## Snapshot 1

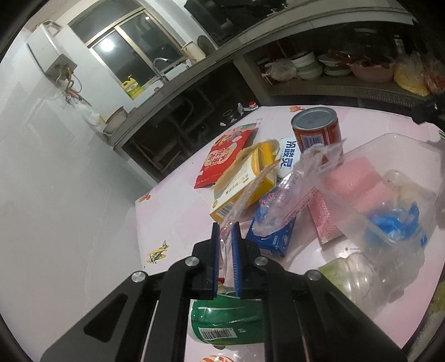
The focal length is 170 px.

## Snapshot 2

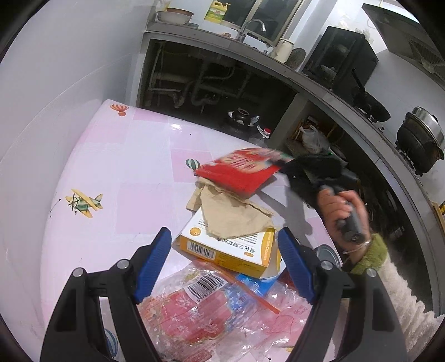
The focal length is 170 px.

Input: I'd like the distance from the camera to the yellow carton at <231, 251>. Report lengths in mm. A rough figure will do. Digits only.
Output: 193
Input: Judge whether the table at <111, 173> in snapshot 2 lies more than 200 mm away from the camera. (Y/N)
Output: Y
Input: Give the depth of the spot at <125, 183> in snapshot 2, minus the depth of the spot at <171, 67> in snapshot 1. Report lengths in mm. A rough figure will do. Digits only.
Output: -1100
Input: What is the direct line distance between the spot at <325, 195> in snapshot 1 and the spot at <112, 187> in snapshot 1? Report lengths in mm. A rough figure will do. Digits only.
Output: 680
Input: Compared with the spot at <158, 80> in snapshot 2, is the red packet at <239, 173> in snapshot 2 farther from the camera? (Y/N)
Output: N
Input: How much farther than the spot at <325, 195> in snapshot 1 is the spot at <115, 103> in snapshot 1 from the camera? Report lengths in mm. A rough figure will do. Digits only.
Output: 1042
